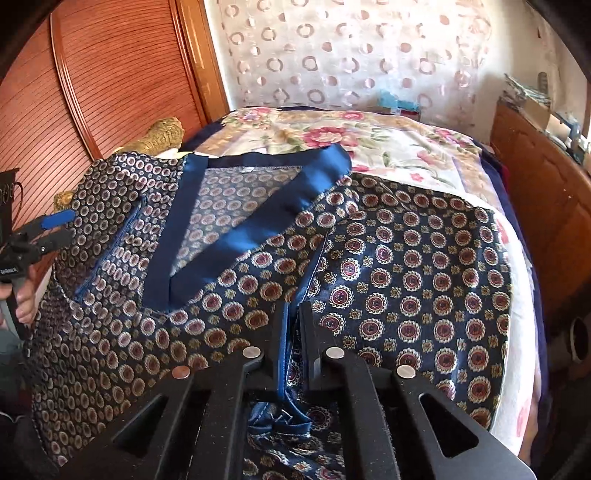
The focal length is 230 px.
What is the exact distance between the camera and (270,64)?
147.7cm

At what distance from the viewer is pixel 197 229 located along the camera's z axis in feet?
0.81

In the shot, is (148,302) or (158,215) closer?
(148,302)

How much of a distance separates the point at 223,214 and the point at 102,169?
26.9 cm

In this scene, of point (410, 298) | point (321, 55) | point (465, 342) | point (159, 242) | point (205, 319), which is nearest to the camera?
point (465, 342)

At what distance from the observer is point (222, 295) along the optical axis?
0.19 m

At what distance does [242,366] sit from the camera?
73mm

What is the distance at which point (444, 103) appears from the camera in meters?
1.23

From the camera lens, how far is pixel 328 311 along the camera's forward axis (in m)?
0.16

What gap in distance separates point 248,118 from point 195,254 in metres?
1.14

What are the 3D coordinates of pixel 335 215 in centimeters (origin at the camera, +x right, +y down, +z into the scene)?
(3.7, -3.5, 20.5)

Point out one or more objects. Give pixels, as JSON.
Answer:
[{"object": "wooden slatted panel", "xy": [110, 74]}]

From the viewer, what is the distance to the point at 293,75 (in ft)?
4.94

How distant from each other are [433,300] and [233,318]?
151 mm

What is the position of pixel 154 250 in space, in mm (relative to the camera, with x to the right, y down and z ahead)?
(-165, -6, 242)

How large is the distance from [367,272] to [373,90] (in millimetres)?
1879

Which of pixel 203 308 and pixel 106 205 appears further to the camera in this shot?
pixel 106 205

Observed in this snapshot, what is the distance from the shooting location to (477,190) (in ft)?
2.06
